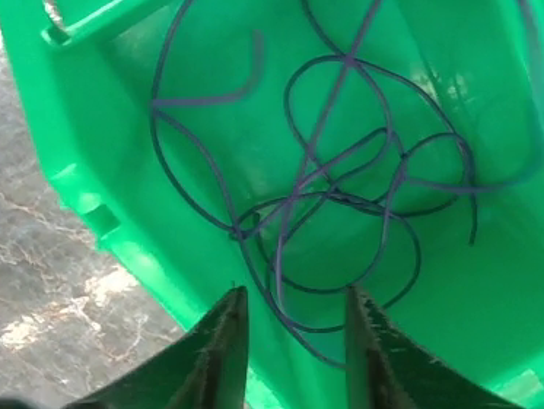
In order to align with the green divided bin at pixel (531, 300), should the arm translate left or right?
Right
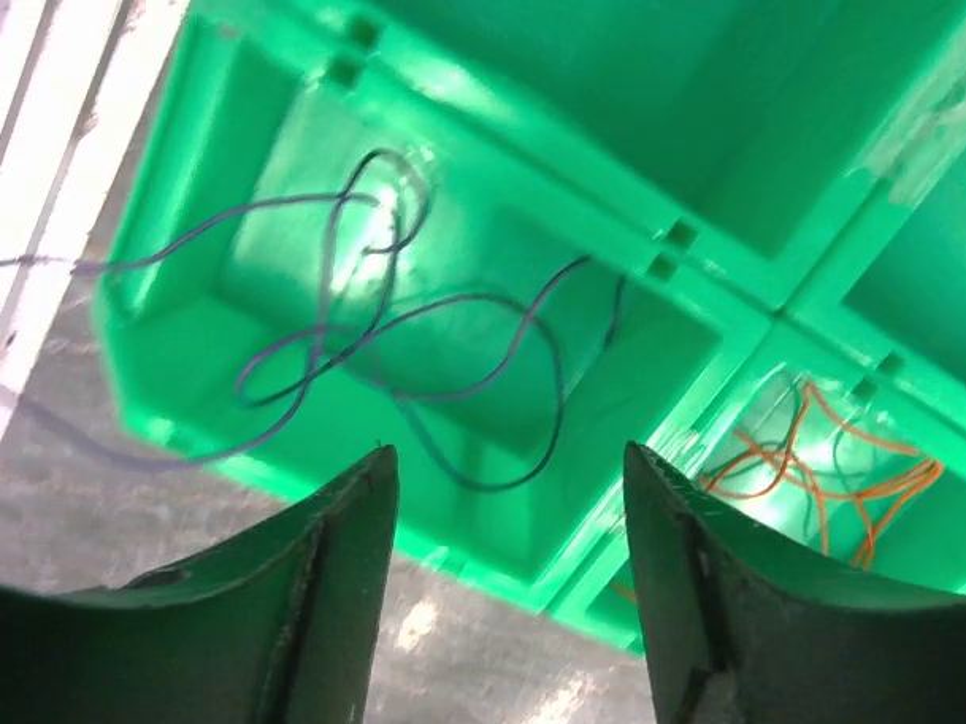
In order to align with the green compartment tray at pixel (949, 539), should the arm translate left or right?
Right
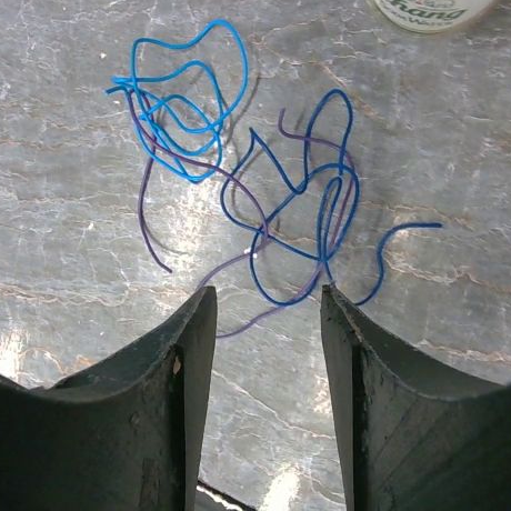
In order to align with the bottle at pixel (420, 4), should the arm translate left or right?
Right
